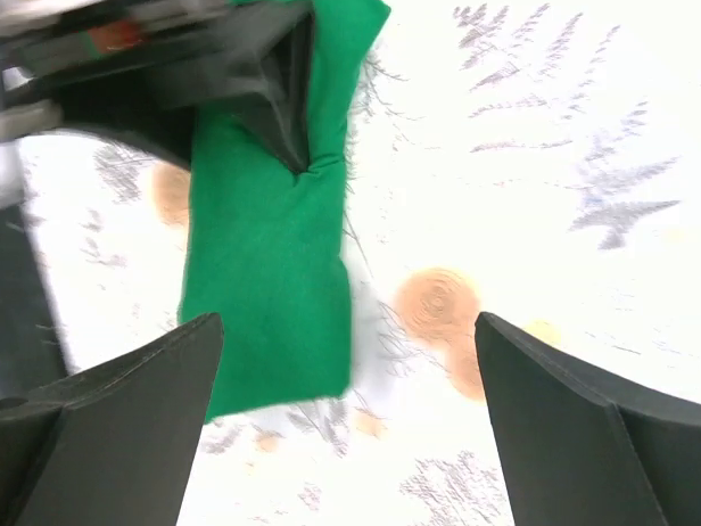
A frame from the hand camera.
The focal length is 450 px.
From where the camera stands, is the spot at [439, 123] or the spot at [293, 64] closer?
The spot at [293, 64]
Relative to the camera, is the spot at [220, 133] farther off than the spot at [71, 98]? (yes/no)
Yes
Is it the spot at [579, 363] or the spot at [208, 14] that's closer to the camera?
The spot at [579, 363]
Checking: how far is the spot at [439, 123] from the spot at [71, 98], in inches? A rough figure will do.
7 inches
